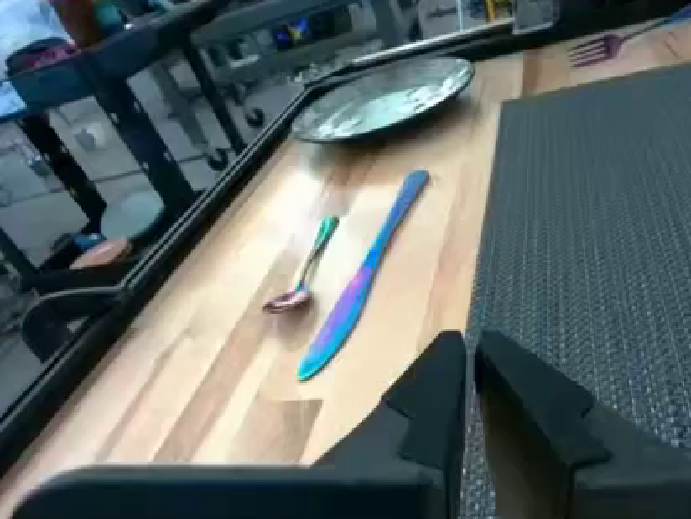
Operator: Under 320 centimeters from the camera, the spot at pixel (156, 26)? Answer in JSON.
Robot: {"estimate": true}
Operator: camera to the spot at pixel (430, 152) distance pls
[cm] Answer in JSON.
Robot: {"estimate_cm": 48.1}
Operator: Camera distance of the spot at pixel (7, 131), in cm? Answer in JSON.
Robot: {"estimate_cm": 198.0}
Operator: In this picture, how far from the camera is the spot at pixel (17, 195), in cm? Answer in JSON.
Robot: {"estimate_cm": 338.5}
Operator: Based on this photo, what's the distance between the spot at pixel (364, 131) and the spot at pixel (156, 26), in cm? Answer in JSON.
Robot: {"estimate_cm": 130.5}
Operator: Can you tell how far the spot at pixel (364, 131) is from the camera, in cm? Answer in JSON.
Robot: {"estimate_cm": 53.0}
